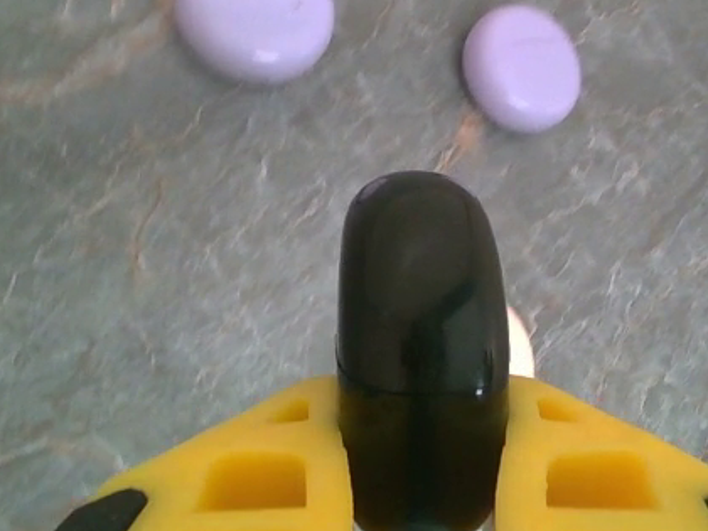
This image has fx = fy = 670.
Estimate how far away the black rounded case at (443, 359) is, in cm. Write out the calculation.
Real size ~ 1.9 cm
Edge pixels: (336, 359), (509, 359)
Size in the image = 509 - 336 = 173 px
Depth = focal length * real size / size in the image = 670 * 1.9 / 173 = 7.4 cm
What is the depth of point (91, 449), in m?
0.166
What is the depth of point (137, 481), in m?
0.064
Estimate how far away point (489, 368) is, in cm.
7.2
